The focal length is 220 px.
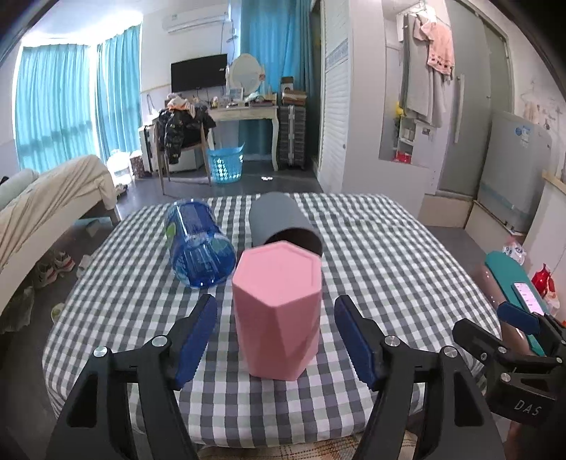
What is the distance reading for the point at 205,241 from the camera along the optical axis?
0.198 meters

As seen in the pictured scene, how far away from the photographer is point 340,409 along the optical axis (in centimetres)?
12.2

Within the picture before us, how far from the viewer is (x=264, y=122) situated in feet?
7.150

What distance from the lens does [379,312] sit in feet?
0.649

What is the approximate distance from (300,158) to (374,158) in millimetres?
1208

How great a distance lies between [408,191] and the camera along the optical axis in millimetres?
1151

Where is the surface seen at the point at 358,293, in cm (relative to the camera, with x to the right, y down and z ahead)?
(9.0, 5.5, 22.2)

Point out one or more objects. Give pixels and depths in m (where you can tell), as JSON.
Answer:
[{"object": "checked tablecloth", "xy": [371, 255], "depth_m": 0.276}, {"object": "blue plastic bottle", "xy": [198, 243], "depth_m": 0.197}, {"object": "pink hexagonal cup", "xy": [278, 311], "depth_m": 0.100}, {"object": "bed", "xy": [42, 201]}, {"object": "grey tube", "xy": [283, 222], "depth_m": 0.212}]

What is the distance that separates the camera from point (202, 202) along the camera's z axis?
26.1 centimetres

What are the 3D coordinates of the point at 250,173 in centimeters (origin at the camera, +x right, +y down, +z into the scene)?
(-26.0, -70.8, 214.2)

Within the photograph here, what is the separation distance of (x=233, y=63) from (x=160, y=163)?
1.407m

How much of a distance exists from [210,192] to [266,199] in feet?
5.385

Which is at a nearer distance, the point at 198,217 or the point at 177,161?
the point at 198,217

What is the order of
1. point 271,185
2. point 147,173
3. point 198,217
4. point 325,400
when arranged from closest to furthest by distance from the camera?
1. point 325,400
2. point 198,217
3. point 271,185
4. point 147,173

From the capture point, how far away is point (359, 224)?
33.6 centimetres

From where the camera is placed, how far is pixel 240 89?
1.967 m

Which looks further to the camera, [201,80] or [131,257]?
[201,80]

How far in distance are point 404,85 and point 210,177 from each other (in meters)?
1.665
